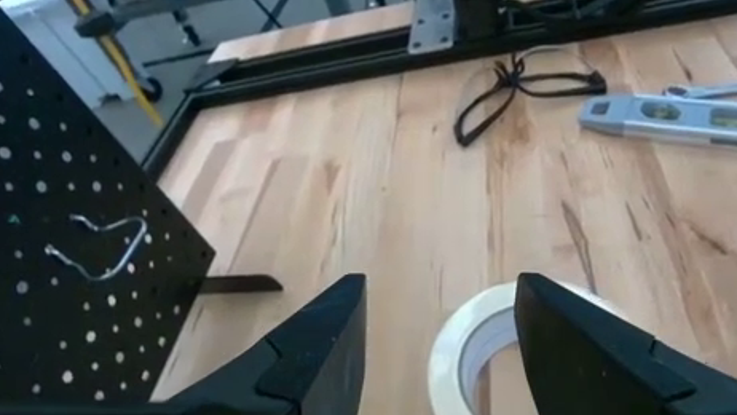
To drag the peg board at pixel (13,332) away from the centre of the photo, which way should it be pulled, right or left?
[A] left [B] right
A
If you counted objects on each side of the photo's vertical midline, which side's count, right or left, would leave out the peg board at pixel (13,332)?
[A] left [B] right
B
